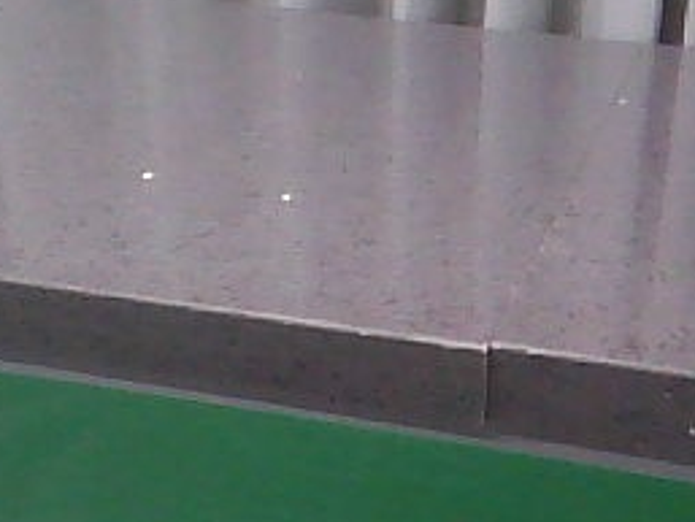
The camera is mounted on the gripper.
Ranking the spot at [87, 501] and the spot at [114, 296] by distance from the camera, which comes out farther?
the spot at [114, 296]
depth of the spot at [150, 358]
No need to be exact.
629 mm
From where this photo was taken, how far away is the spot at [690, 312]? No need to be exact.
620 mm
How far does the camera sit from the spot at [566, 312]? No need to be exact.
617 mm
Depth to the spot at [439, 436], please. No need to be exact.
600 mm
